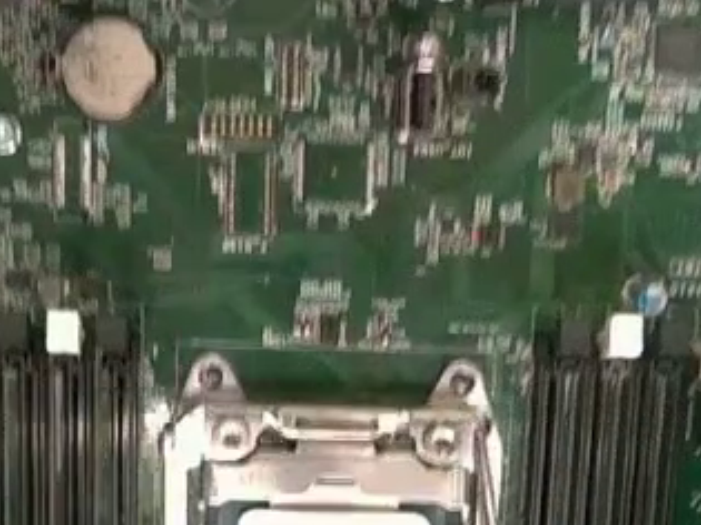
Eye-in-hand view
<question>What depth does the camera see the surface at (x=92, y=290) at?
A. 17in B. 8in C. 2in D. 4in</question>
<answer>B</answer>
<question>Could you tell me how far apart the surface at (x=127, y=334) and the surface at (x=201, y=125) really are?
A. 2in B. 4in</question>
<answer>A</answer>
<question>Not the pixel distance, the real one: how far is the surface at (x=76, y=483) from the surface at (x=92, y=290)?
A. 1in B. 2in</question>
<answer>B</answer>
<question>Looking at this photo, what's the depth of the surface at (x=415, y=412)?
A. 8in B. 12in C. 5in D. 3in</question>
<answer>A</answer>
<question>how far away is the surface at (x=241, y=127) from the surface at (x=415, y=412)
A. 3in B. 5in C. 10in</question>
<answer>A</answer>
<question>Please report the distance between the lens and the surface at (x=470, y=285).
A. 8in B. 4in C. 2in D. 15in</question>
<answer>A</answer>
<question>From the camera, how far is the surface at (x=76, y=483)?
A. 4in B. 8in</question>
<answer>B</answer>
